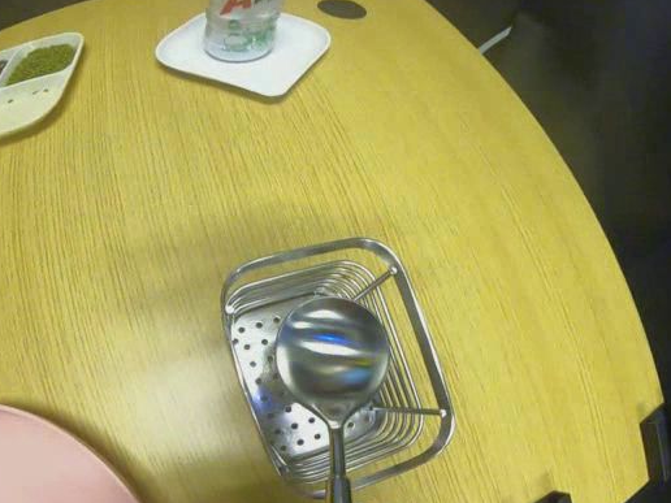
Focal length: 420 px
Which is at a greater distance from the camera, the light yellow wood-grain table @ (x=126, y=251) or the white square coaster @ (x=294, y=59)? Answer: white square coaster
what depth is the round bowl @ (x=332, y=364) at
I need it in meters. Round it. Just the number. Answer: 0.14
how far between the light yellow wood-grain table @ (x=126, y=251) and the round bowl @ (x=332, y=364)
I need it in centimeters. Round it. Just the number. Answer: 18
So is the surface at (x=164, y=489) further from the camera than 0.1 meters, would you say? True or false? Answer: true
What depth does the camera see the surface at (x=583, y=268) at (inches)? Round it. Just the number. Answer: 13
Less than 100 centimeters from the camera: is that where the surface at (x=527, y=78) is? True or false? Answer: true
